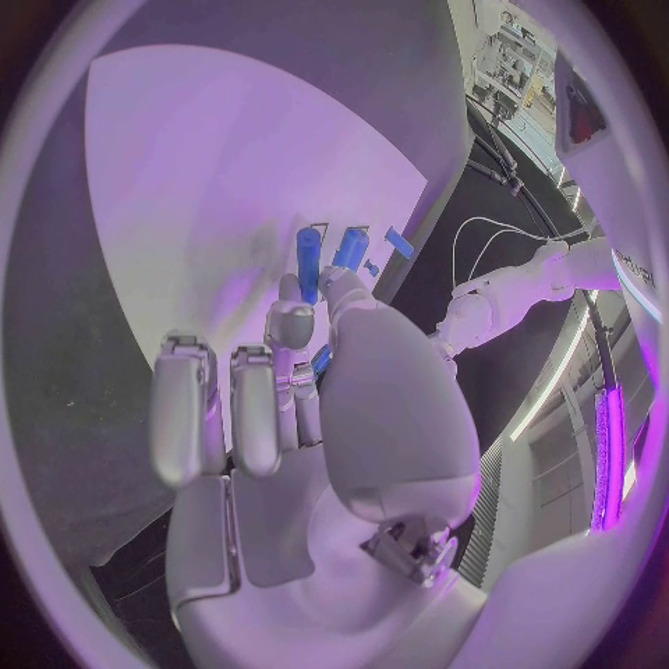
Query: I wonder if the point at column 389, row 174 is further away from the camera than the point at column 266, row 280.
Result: Yes.
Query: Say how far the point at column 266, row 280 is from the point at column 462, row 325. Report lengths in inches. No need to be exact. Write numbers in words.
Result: Fifteen inches.
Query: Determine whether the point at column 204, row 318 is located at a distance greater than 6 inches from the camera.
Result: No.
